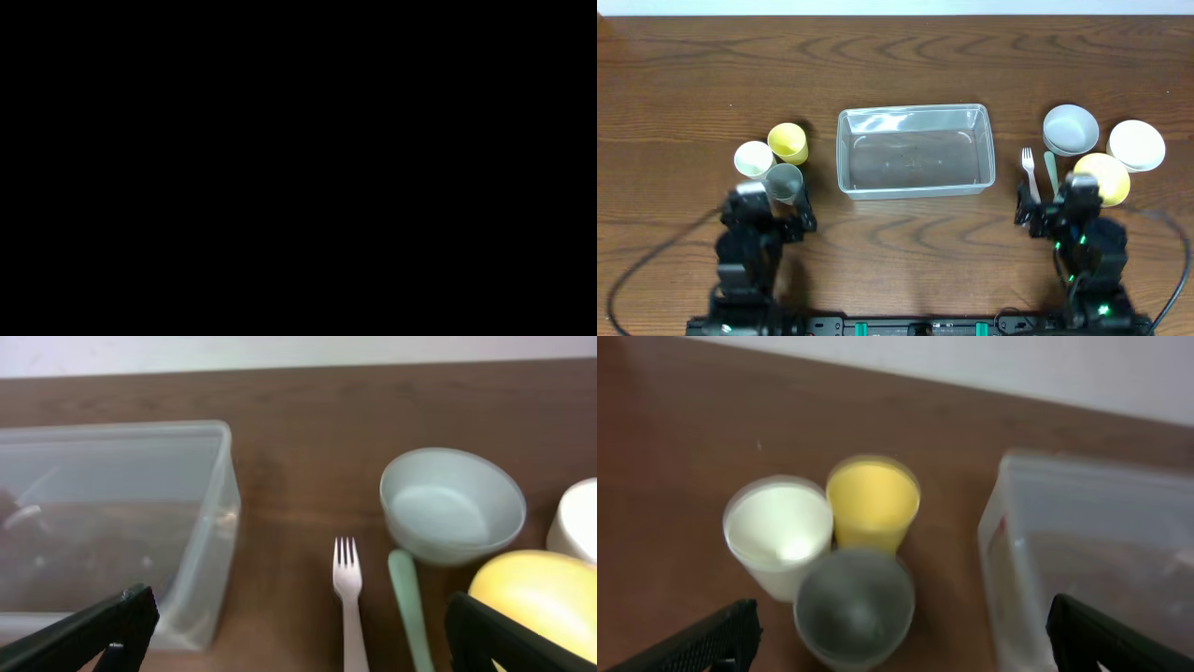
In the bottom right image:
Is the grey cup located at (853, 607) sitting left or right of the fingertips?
left

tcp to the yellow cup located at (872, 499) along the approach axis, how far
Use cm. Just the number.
20.2

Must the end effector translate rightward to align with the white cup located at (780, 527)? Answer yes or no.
No.

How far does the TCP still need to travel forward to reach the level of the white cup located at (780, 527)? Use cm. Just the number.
16.2

